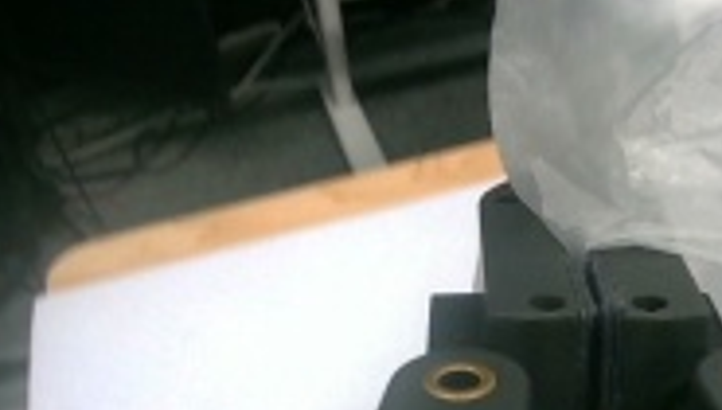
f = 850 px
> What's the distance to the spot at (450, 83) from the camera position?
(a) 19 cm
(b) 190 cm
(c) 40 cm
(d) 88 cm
b
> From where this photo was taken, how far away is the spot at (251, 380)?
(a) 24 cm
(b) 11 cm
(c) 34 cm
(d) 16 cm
c
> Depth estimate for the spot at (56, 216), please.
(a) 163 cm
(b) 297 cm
a
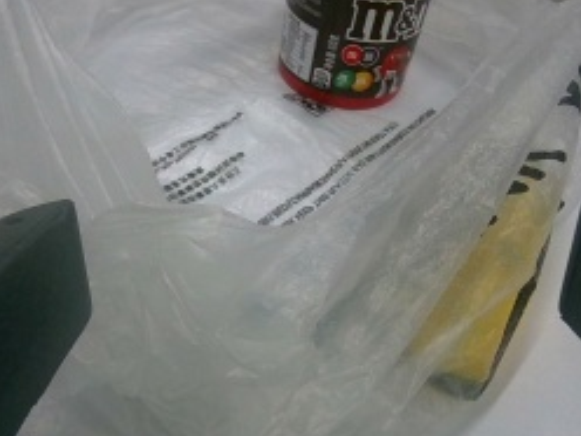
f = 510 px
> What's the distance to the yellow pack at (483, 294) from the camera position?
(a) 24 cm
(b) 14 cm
b
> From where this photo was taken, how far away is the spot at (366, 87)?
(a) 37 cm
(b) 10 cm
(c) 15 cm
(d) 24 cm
d
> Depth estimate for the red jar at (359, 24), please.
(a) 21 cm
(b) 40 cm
a
